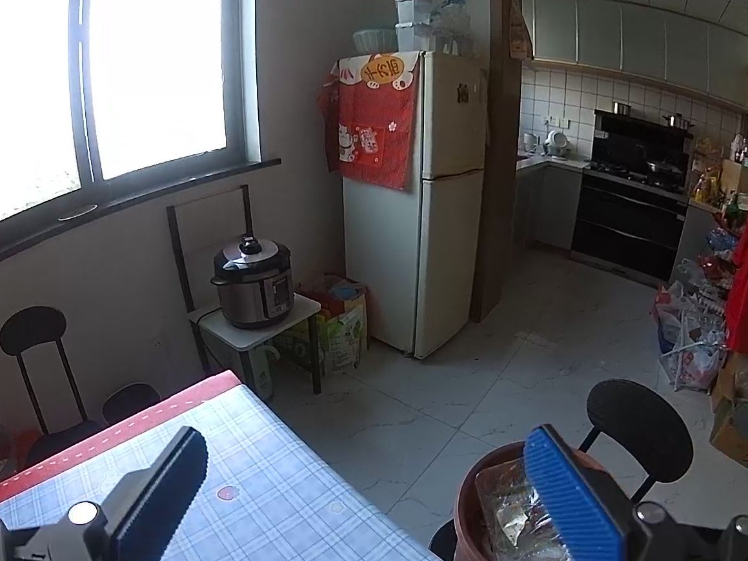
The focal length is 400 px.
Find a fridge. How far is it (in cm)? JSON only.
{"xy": [412, 242], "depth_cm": 162.3}
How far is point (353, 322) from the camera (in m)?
1.787
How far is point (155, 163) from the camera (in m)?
1.320
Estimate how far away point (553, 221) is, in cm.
300.6
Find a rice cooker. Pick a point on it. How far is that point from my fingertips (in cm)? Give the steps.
Where the fingertips would meet: at (366, 424), depth ≈ 13.1 cm
Rice cooker: at (250, 268), depth ≈ 123.7 cm
Forward = object depth - fingertip depth = 123.7 - 13.1 = 110.6 cm
Right of the fingertips ≈ -37.5 cm
Down from the fingertips ≈ -20.4 cm
Total distance = √(forward² + right² + down²) = √(110.6² + (-37.5)² + (-20.4)²) = 118.6 cm
